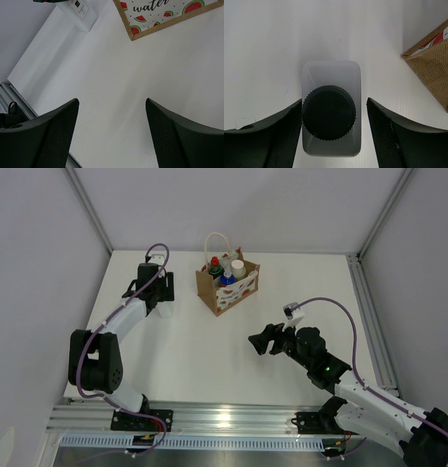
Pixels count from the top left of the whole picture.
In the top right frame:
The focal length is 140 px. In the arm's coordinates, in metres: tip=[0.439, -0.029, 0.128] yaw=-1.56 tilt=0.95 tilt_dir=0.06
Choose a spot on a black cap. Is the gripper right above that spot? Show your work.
Black cap: pixel (329, 112)
Spot straight below the gripper: (335, 101)
Gap right in the image ≈ 0.001 m
Gap up in the image ≈ -0.005 m
Image right, in the arm's axes = (cos(yaw), sin(yaw)) = (cos(-1.56), sin(-1.56)) = (0.011, -1.000)
Image up, in the arm's axes = (-sin(yaw), cos(yaw)) = (1.000, 0.011)
Move = gap right × image right + gap up × image up = 0.001 × (0.011, -1.000) + (-0.005) × (1.000, 0.011) = (-0.005, -0.001) m
Target = tip + move = (0.439, -0.029) + (-0.005, -0.001) = (0.434, -0.030) m
Distance to move = √((-0.005)² + (-0.001)²) = 0.005 m
Lined up (within 0.02 m)? 0.005 < 0.02, so yes
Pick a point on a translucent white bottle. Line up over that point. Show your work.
Translucent white bottle: pixel (331, 71)
Spot straight below the gripper: (335, 101)
Gap right in the image ≈ 0.000 m
Gap up in the image ≈ 0.025 m
Image right, in the arm's axes = (cos(yaw), sin(yaw)) = (cos(-1.56), sin(-1.56)) = (0.011, -1.000)
Image up, in the arm's axes = (-sin(yaw), cos(yaw)) = (1.000, 0.011)
Move = gap right × image right + gap up × image up = 0.000 × (0.011, -1.000) + 0.025 × (1.000, 0.011) = (0.025, 0.000) m
Target = tip + move = (0.439, -0.029) + (0.025, 0.000) = (0.464, -0.029) m
Distance to move = √(0.025² + 0.000²) = 0.025 m
Lined up before moving (within 0.02 m)? 0.025 ≥ 0.02, so no
